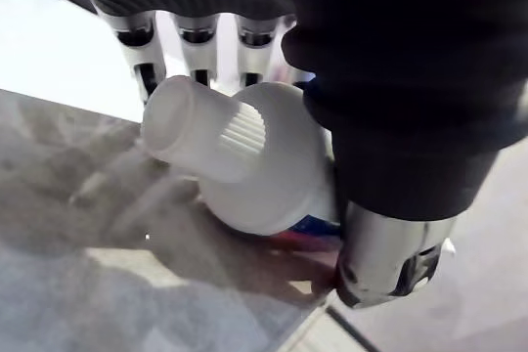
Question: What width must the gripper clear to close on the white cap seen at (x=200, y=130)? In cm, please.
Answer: About 2.0 cm.

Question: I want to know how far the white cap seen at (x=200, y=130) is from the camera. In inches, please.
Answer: Looks like 2.8 in.

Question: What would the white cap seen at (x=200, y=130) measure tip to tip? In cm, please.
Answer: Best guess, 3.2 cm.

